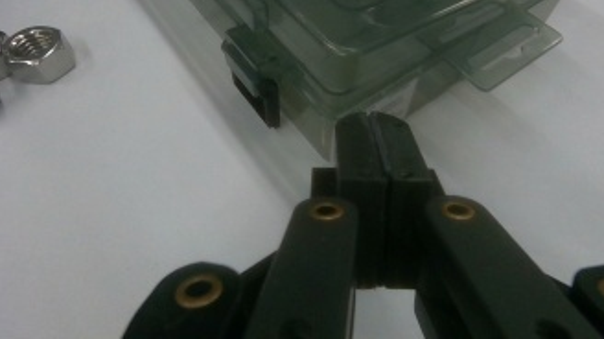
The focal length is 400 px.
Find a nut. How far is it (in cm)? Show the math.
Position in the image: (37, 48)
Edge pixels: (26, 30), (51, 81)
Size in the image = √((51 − 26)² + (81 − 30)²) = 57 px
True size ≈ 2.3 cm
Depth = focal length × true size ÷ size in the image = 400 × 2.3 ÷ 57 = 16.1 cm
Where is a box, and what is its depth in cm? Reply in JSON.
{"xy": [354, 30], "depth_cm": 10.9}
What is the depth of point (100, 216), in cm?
13.1
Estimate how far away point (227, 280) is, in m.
0.058
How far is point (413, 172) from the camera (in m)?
0.078
